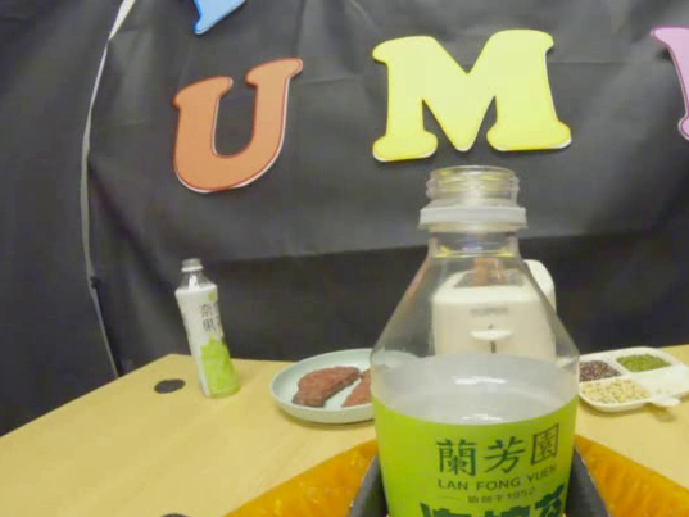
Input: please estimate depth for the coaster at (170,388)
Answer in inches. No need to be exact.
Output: Estimated at 24 in.
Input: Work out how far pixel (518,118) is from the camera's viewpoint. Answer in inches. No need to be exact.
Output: 24 in from the camera.
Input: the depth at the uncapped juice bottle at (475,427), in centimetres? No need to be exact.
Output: The depth is 9 cm.
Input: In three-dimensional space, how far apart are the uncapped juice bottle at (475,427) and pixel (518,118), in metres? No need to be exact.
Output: About 0.65 m apart.
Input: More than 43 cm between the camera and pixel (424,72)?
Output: Yes
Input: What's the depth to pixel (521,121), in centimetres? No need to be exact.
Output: The camera is 60 cm from pixel (521,121).
